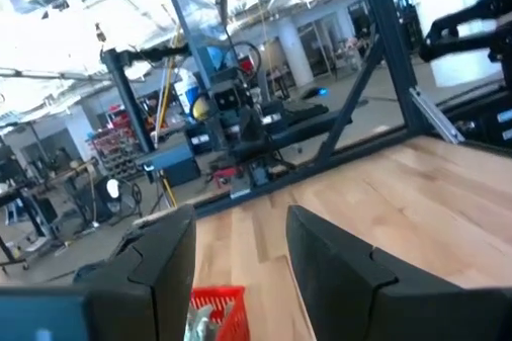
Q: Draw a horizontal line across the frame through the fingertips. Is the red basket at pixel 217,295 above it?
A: No.
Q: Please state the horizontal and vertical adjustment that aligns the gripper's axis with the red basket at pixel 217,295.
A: The gripper should go 0.6 centimetres to the left and 19.1 centimetres down.
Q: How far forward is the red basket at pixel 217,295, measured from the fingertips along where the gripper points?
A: 17.4 centimetres or so.
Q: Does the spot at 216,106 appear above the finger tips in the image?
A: Yes.
